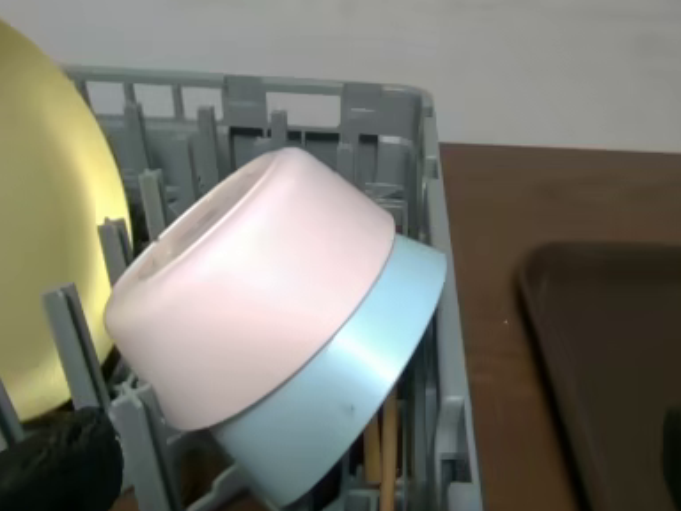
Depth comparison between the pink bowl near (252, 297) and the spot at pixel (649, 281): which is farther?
spot at pixel (649, 281)

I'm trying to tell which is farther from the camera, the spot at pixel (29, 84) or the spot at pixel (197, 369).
spot at pixel (29, 84)

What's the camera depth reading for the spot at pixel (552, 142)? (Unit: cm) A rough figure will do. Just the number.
61

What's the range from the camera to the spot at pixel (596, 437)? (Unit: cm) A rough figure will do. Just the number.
29

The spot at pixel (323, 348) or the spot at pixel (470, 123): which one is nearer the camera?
spot at pixel (323, 348)

